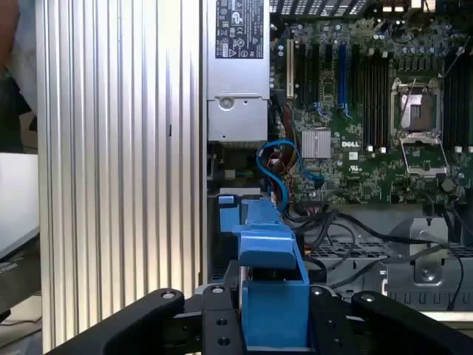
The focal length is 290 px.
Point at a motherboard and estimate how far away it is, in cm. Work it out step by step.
Location: (375, 92)
Endpoints: (371, 18), (371, 202)
Apparent size = 202 - 18 = 184 px
Actual size: about 28.0 cm
Depth = focal length * actual size / apparent size = 290 * 28.0 / 184 = 44.1 cm
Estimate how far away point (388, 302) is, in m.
0.11
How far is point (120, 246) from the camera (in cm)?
47.2
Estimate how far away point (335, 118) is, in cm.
44.7
